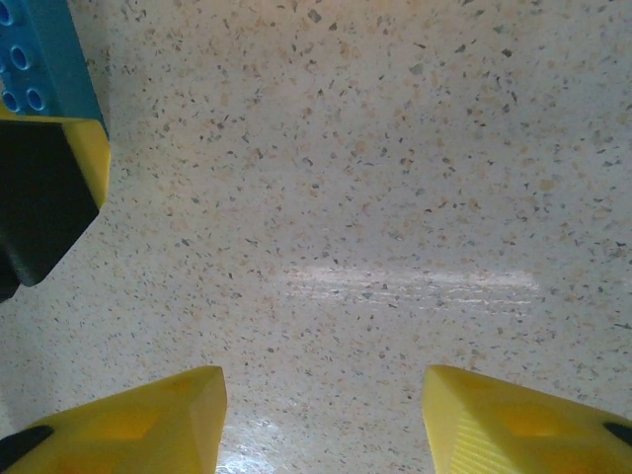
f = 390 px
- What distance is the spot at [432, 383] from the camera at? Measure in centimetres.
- Around 8.6 centimetres
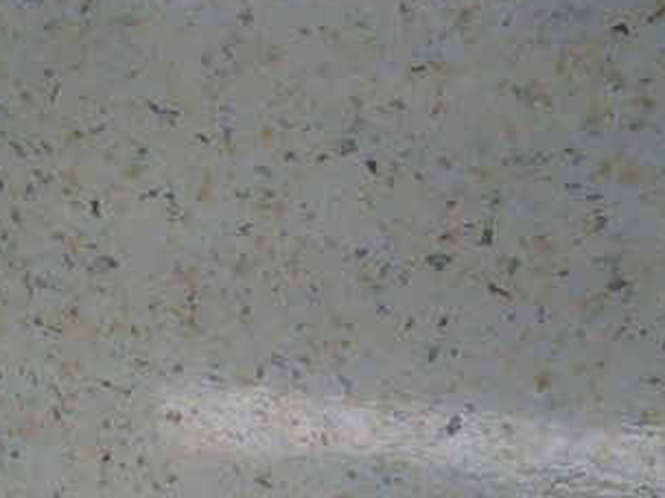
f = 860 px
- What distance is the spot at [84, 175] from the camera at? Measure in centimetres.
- Around 17.8 centimetres
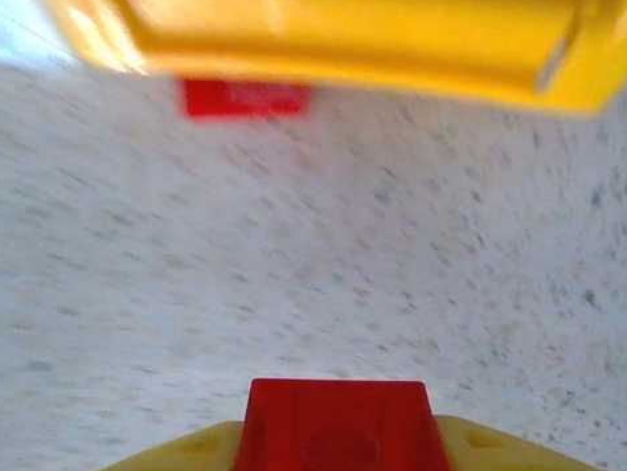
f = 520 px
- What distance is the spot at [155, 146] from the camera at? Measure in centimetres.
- Around 16.0 centimetres
